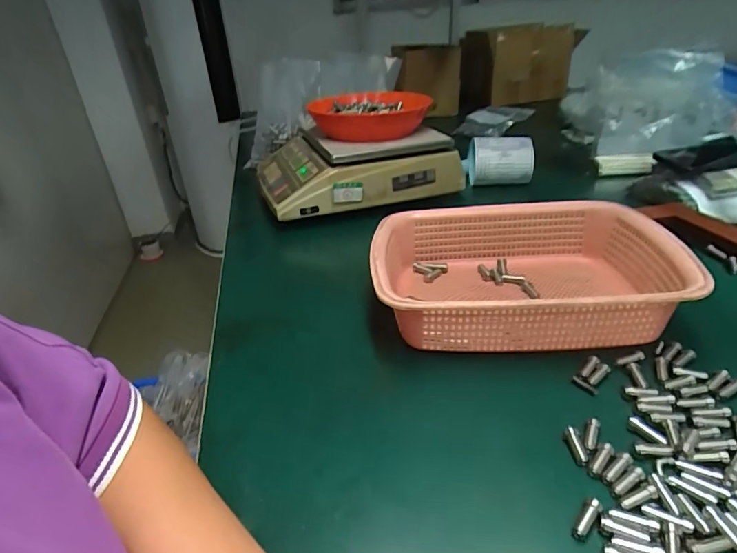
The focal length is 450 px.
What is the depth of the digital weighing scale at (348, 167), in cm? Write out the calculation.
Edges: (258, 183), (458, 151)
Real size ≈ 37.6 cm
Apparent size = √((458 − 258)² + (183 − 151)²) = 203 px
Depth = focal length × real size ÷ apparent size = 450 × 37.6 ÷ 203 = 83.3 cm
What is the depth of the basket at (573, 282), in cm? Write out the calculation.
Edges: (373, 285), (707, 269)
Real size ≈ 35.4 cm
Apparent size = √((707 − 373)² + (285 − 269)²) = 334 px
Depth = focal length × real size ÷ apparent size = 450 × 35.4 ÷ 334 = 47.7 cm
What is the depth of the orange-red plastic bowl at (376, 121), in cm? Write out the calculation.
Edges: (307, 111), (432, 103)
Real size ≈ 22.2 cm
Apparent size = √((432 − 307)² + (111 − 103)²) = 125 px
Depth = focal length × real size ÷ apparent size = 450 × 22.2 ÷ 125 = 79.9 cm
